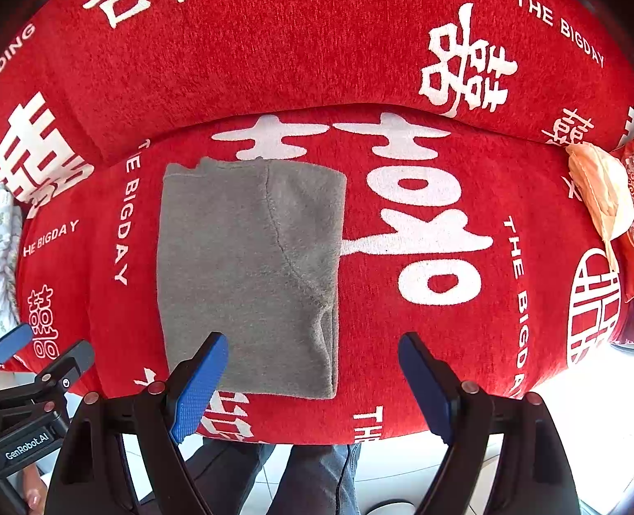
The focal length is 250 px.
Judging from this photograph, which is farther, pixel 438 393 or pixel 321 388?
pixel 321 388

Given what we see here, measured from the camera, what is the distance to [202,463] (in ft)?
0.918

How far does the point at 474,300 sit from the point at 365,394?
7.54 inches

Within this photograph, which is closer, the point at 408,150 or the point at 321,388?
the point at 321,388

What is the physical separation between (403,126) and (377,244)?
0.697ft

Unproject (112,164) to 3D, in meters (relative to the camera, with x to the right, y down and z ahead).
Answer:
(-0.440, -0.207, 0.389)

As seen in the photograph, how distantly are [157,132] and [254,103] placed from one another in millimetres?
190

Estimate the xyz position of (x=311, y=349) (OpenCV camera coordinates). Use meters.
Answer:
(-0.006, 0.093, 0.247)

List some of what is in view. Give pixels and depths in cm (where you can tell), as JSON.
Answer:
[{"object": "small grey garment", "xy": [245, 271], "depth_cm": 26.2}, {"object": "peach-coloured cloth", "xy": [602, 193]}]

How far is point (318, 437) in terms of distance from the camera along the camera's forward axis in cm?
29.6

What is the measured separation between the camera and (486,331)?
0.287m

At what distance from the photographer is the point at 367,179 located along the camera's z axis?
0.332m

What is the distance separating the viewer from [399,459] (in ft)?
2.608

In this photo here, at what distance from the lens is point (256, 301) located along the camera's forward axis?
10.14 inches

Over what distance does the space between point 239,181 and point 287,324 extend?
178 mm

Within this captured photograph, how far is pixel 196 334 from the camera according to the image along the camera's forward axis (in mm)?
254

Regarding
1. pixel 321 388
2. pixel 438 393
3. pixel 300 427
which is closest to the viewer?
pixel 438 393

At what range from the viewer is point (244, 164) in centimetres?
30.5
